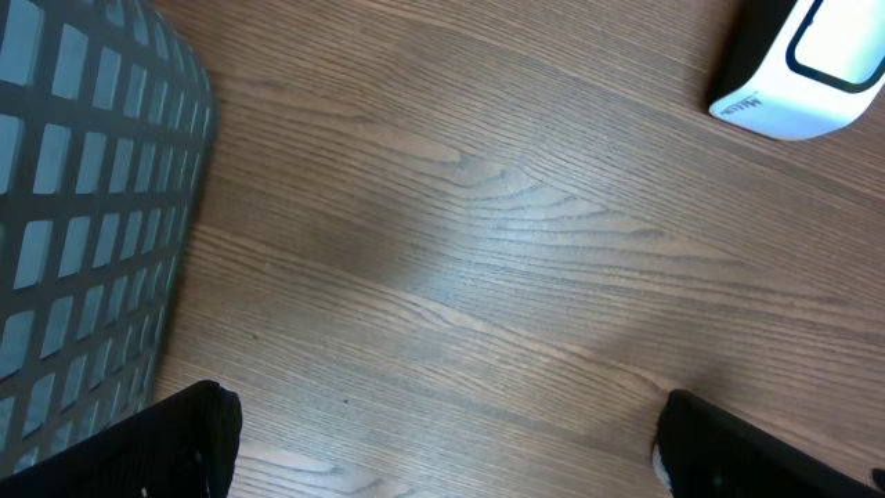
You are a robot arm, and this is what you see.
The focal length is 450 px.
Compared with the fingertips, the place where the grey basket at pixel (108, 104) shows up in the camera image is higher.
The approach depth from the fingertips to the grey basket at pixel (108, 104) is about 124 mm.
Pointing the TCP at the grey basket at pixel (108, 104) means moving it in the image up.
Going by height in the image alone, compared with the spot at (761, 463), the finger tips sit higher.
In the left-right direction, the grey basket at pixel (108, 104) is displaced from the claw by 141 mm left.
